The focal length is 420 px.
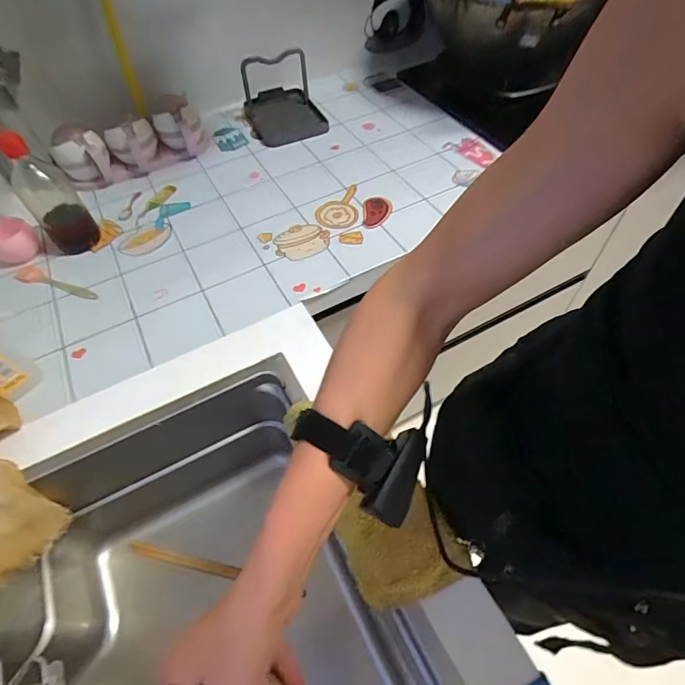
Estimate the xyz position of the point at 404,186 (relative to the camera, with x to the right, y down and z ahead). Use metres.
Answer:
(0.112, -0.282, 0.764)

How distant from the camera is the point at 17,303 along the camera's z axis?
637mm

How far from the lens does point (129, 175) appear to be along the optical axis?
79.1 cm

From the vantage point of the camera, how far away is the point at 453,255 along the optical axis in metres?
0.256

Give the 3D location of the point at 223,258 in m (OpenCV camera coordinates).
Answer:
(-0.187, -0.132, 0.662)

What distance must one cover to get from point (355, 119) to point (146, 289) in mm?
552

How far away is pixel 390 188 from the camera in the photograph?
0.753 metres

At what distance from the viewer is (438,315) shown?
0.292 m

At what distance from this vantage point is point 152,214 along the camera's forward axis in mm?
744

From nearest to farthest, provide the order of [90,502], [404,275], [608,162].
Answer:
[608,162], [404,275], [90,502]

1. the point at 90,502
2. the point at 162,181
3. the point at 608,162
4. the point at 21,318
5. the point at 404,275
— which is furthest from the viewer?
the point at 162,181

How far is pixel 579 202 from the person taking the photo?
214 millimetres

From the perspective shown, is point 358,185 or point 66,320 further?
point 358,185

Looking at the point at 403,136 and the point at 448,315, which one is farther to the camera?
the point at 403,136

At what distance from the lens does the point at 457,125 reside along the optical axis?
0.846 m

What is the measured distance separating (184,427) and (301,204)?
1.361 ft

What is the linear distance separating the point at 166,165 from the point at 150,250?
9.21 inches

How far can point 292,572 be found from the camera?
0.880 feet

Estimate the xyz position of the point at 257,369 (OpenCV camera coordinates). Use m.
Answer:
(-0.110, 0.034, 0.545)

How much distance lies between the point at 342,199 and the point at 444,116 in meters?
0.324

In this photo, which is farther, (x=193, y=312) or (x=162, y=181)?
(x=162, y=181)

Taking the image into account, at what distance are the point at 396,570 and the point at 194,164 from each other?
30.57 inches

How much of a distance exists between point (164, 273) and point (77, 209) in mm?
180
